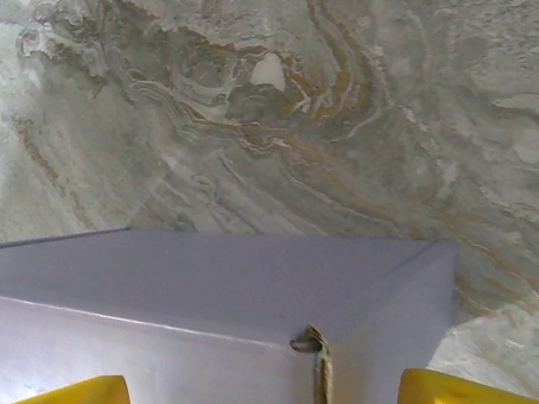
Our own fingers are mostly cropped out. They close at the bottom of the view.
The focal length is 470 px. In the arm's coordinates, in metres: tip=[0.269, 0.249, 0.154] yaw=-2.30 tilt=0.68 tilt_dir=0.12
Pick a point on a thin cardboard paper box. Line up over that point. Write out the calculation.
Thin cardboard paper box: pixel (190, 314)
Where the gripper would land: (264, 394)
Offset right in the picture ~ -0.023 m
Offset up in the picture ~ 0.013 m
Picture right, in the arm's axes = (cos(yaw), sin(yaw)) = (cos(-2.30), sin(-2.30)) = (-0.666, -0.746)
Picture up, in the arm's axes = (-sin(yaw), cos(yaw)) = (0.746, -0.666)
Move = offset right * picture right + offset up * picture up = -0.023 * (-0.666, -0.746) + 0.013 * (0.746, -0.666) = (0.025, 0.008) m
Target = tip + move = (0.269, 0.249) + (0.025, 0.008) = (0.294, 0.257) m
Length of the move = sqrt(0.025**2 + 0.008**2) = 0.026 m
Lined up before moving (within 0.02 m)? 0.026 >= 0.02, so no
